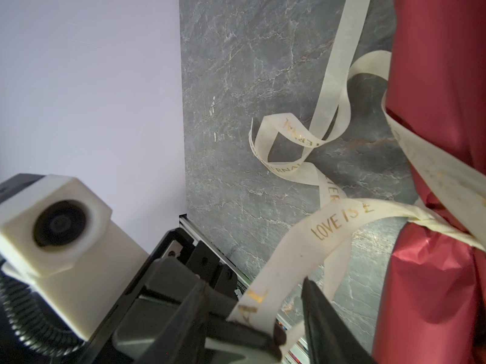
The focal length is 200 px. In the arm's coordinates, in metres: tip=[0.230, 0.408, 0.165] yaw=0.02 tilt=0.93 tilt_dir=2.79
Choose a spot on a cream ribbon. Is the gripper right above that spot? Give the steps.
Cream ribbon: pixel (445, 170)
Spot straight below the gripper: (253, 291)
Offset right in the image ≈ 0.048 m
Offset up in the image ≈ 0.051 m
Image right, in the arm's axes = (cos(yaw), sin(yaw)) = (cos(0.02), sin(0.02)) = (1.000, 0.020)
Image up, in the arm's axes = (-sin(yaw), cos(yaw)) = (-0.020, 1.000)
Move = offset right * image right + offset up * image up = 0.048 * (1.000, 0.020) + 0.051 * (-0.020, 1.000) = (0.047, 0.052) m
New position = tip + move = (0.230, 0.408) + (0.047, 0.052) = (0.277, 0.460) m
Length of the move = sqrt(0.047^2 + 0.052^2) = 0.070 m
Lined up (within 0.02 m)? 0.070 >= 0.02, so no
